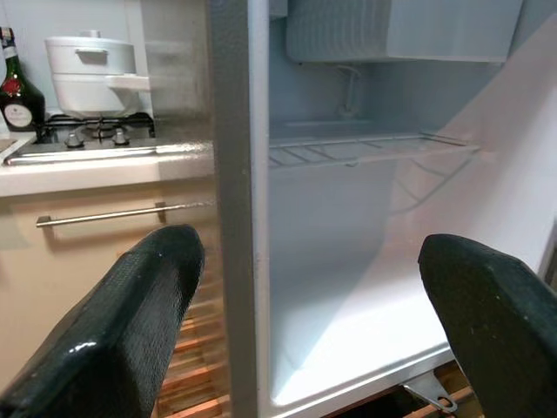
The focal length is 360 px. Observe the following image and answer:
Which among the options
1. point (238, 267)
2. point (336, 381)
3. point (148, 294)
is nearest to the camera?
point (148, 294)

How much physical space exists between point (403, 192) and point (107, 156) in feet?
1.637

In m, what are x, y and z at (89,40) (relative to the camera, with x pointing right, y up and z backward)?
(-0.435, 0.381, -0.792)

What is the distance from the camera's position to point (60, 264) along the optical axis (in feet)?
1.974

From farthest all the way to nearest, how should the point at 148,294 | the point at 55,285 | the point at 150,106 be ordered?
the point at 150,106 → the point at 55,285 → the point at 148,294

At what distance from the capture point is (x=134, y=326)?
61mm

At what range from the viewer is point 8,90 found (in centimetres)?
80.2

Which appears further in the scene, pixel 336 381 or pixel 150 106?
pixel 150 106

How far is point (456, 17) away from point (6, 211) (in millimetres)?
660

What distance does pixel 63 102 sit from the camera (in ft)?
2.715

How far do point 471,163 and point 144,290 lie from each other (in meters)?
0.489

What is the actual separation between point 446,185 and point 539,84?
0.541 ft

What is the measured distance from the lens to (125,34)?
986 millimetres

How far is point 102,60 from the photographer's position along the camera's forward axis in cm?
80.8

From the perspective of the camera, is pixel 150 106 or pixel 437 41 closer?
pixel 437 41

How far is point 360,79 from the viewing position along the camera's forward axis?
0.590m

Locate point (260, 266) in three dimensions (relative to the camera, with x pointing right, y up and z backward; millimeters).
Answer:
(-13, -38, -229)

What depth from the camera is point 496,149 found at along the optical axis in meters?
0.428

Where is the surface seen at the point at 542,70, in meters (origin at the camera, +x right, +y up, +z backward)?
(0.281, 0.147, -0.372)

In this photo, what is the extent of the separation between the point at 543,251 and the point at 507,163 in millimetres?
109

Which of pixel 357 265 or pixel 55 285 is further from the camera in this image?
pixel 55 285

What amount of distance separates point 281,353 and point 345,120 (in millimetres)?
399

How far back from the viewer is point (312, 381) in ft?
1.087
